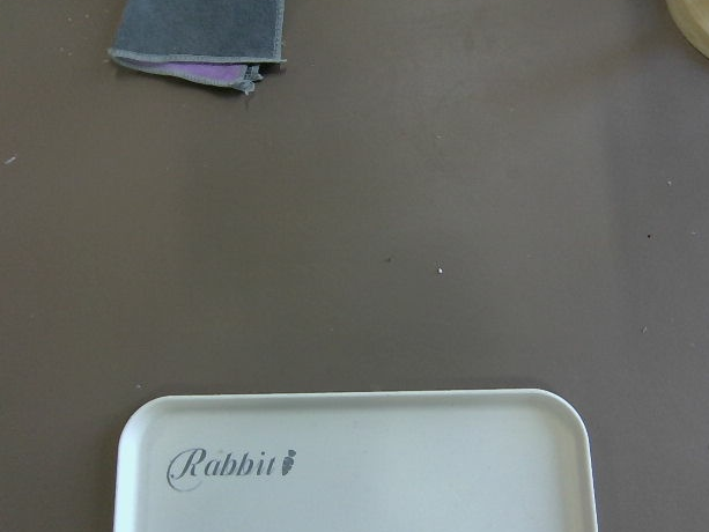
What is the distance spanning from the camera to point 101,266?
39.3 cm

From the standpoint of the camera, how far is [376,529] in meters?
0.348

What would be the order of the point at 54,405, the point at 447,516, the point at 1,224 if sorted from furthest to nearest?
the point at 1,224
the point at 54,405
the point at 447,516

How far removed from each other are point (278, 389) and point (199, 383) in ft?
0.183

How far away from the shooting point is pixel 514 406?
14.13 inches

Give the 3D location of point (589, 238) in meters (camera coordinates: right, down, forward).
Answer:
(0.168, -0.019, 0.382)

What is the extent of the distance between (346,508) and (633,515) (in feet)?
0.608

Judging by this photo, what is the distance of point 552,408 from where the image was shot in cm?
35.6

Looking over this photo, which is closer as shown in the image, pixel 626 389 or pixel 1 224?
pixel 626 389

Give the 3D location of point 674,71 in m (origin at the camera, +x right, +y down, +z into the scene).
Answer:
(0.244, -0.148, 0.406)

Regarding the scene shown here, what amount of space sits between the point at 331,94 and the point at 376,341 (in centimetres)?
19.4

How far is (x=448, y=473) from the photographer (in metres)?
0.353

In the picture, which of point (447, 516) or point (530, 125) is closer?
point (447, 516)

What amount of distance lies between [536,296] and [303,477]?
0.663 feet

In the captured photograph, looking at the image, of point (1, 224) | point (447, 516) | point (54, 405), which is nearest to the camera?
point (447, 516)

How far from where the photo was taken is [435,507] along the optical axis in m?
0.349

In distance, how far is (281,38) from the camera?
0.426m

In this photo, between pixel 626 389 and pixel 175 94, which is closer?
pixel 626 389

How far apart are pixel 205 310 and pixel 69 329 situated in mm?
99

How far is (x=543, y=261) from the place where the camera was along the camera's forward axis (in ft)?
1.248

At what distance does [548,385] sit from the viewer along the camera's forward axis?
36.3cm

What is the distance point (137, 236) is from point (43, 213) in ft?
0.252

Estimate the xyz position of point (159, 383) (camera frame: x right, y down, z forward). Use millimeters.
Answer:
(-137, 83, 374)
